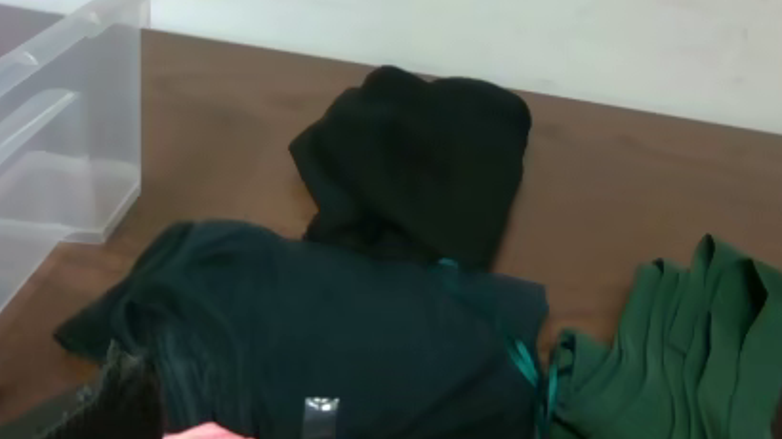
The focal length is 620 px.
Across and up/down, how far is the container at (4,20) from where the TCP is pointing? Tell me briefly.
I'd say 25.8 cm to the left and 1.4 cm up.
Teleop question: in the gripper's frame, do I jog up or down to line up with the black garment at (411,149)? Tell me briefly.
You'd move down.
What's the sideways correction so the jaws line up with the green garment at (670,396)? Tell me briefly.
Roughly 8.3 cm to the right.
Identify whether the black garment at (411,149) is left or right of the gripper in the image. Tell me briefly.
Hmm, left.
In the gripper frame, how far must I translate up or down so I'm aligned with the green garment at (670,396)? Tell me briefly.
Move 11.2 cm down.
